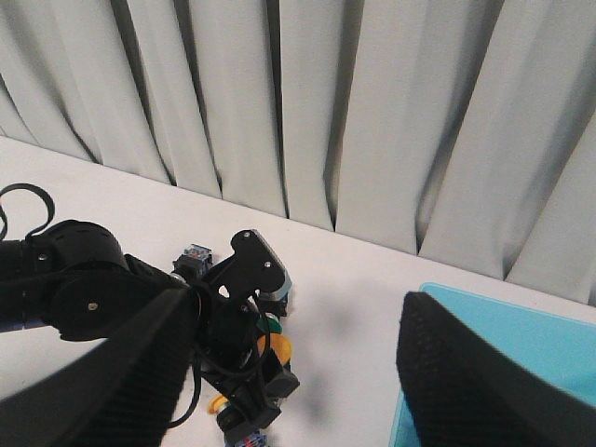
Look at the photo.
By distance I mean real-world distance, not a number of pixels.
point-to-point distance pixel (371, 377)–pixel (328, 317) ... 3.7 in
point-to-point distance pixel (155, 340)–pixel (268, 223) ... 24.8 in
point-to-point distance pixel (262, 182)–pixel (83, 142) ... 14.3 in
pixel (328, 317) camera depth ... 23.0 in
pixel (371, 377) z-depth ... 20.6 in
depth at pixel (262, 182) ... 27.2 in
